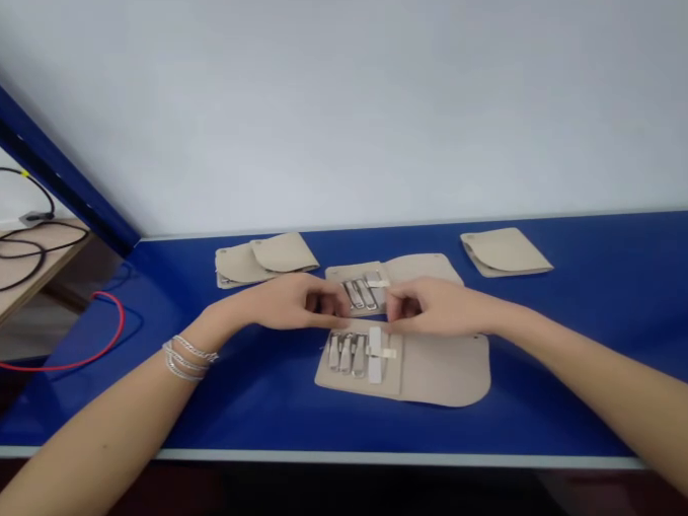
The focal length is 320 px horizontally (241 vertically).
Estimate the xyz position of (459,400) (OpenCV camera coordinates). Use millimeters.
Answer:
(102, 167, 269)

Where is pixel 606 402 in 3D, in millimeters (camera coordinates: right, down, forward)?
(190, 140, 228)

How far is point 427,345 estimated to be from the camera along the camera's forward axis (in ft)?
1.031

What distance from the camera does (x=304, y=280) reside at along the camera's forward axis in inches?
12.46

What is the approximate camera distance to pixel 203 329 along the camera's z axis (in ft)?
0.876

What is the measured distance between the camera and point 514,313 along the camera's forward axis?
26.4 cm

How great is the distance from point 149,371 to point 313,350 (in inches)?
6.02

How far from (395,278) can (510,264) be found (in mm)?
139

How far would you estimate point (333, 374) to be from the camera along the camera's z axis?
11.38 inches

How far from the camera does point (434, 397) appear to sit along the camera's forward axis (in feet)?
0.887

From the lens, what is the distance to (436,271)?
1.336 feet

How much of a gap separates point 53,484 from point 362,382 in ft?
0.794

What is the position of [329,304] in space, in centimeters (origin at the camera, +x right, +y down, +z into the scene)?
(-1.7, 6.9, 35.2)

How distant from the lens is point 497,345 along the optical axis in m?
0.311

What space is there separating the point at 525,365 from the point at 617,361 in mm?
79

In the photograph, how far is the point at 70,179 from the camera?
41.2 cm
